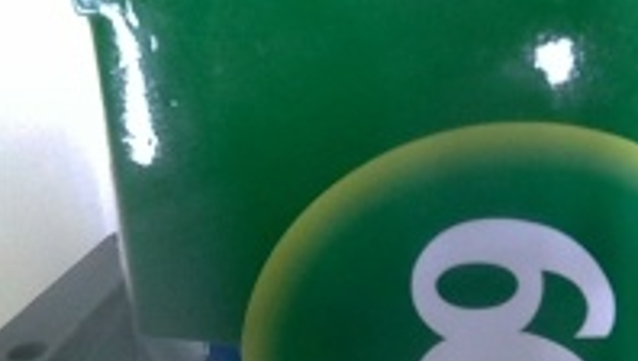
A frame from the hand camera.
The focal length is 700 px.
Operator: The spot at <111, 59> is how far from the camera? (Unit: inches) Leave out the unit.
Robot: 2.7
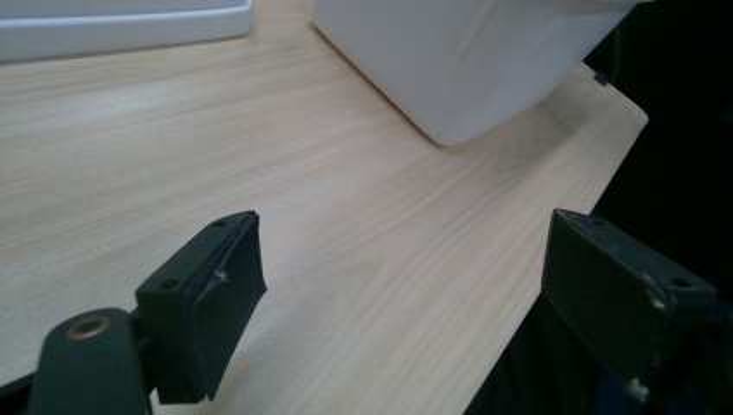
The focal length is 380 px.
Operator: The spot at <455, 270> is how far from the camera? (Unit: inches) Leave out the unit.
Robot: 8.8
